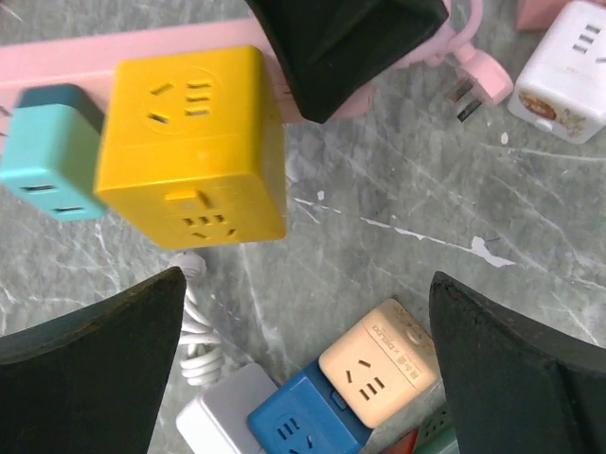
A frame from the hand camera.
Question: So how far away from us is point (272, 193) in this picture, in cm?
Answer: 15.0 cm

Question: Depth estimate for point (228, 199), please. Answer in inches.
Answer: 5.8 in

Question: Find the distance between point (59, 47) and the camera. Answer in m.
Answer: 0.180 m

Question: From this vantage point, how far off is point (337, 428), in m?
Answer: 0.246 m

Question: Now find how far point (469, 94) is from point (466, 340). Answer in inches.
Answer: 9.6 in

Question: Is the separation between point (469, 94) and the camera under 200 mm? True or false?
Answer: false

